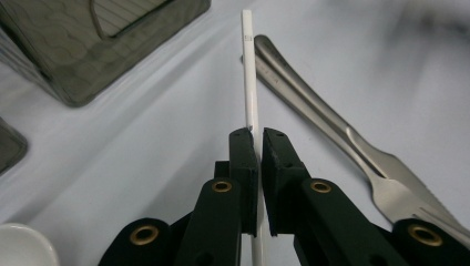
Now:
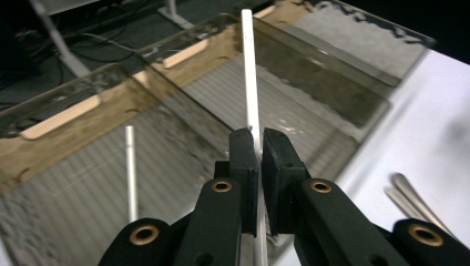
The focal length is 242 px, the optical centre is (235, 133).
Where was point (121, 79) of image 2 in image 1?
out of view
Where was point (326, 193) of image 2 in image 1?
on the gripper
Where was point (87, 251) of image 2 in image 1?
out of view
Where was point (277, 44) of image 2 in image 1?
out of view
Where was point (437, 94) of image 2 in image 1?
out of view
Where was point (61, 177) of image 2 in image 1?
out of view
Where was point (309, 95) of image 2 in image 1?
out of view
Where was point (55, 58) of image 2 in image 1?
out of view
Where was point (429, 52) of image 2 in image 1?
out of view
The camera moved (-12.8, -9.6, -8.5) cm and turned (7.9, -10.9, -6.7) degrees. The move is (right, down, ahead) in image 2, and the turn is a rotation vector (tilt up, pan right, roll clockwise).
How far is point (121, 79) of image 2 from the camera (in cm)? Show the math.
Match in image 1: out of view, so can't triangulate
Depth by eye ≈ 28.6 cm
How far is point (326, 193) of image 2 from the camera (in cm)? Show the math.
Match in image 1: it moves with the camera, so can't triangulate
Depth by eye ≈ 6.7 cm
